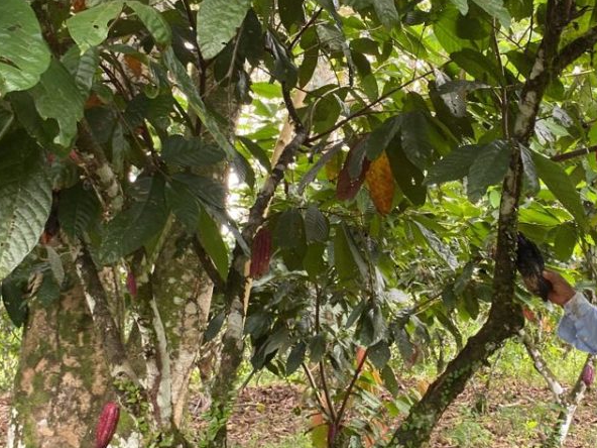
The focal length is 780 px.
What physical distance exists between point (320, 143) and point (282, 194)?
0.54m

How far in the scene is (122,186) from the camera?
1350 mm

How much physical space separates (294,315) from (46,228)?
3.98 ft

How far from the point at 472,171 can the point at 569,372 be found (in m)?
5.61

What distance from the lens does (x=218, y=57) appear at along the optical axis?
152cm

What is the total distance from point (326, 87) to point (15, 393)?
141 cm

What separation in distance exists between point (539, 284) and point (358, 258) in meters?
0.48

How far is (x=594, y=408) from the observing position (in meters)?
5.17

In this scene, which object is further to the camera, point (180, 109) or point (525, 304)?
point (525, 304)

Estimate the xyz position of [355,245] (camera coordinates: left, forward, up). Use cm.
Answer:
(-14, 197, -5)

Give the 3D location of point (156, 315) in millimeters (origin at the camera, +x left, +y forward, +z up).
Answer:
(250, 1443, -163)

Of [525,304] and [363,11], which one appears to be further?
[525,304]

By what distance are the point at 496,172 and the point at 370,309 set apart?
3.54 feet

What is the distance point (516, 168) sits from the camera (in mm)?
1389

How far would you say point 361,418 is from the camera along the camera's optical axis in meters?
3.07

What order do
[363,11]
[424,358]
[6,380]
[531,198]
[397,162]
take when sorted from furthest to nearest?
[6,380]
[424,358]
[531,198]
[397,162]
[363,11]

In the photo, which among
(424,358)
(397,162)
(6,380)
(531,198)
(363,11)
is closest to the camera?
(363,11)

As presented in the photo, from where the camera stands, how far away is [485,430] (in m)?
4.41

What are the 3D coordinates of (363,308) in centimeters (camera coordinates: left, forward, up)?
(-19, 231, -25)

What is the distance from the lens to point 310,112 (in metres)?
1.71

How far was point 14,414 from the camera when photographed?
2.45 meters

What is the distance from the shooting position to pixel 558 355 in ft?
22.3

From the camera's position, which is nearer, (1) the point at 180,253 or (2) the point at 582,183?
(1) the point at 180,253
